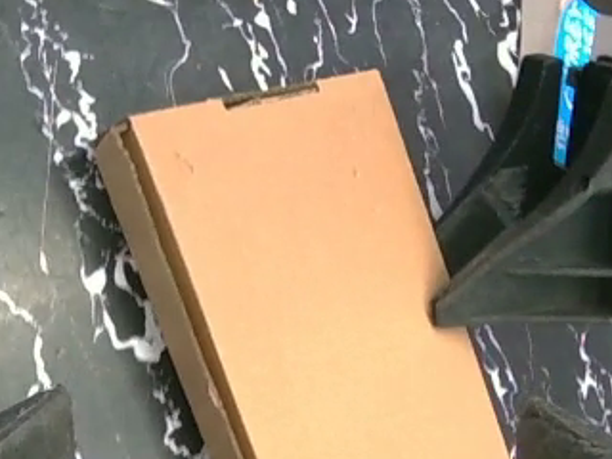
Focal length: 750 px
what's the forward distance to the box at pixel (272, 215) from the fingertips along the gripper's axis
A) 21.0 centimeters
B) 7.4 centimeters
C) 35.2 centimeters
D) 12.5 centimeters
D
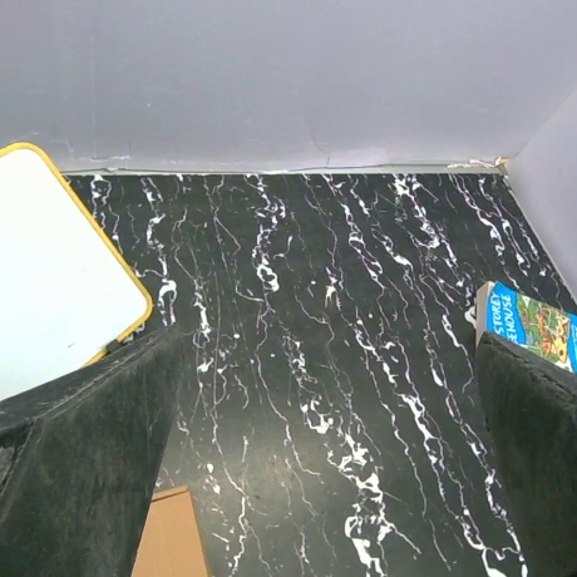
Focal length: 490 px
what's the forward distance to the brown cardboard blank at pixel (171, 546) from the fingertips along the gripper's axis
1.3 centimeters.
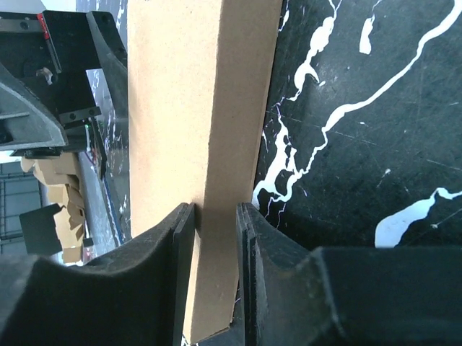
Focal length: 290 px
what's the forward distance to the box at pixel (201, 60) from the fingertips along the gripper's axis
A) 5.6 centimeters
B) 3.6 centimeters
B
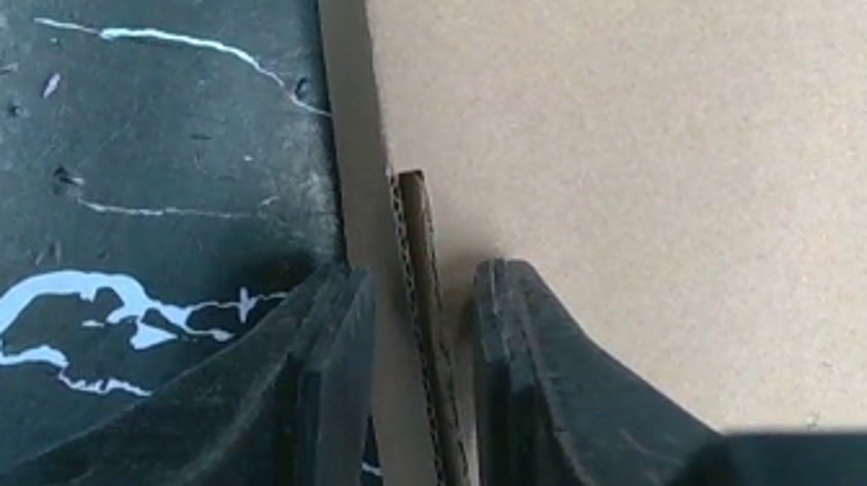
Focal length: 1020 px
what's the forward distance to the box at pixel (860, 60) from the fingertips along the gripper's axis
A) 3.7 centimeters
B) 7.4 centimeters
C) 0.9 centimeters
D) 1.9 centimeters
A
